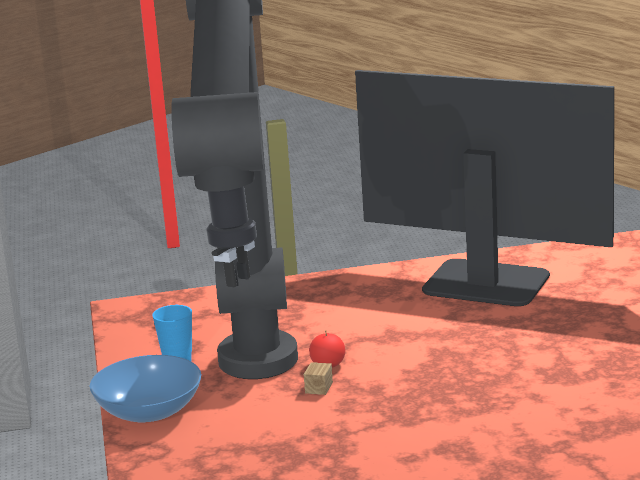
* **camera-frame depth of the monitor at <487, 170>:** 2.99 m
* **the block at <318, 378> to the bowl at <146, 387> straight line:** 0.31 m
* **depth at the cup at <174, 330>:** 2.82 m
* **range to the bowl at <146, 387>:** 2.77 m
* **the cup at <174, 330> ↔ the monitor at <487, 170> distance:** 0.66 m
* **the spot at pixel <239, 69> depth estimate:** 2.30 m
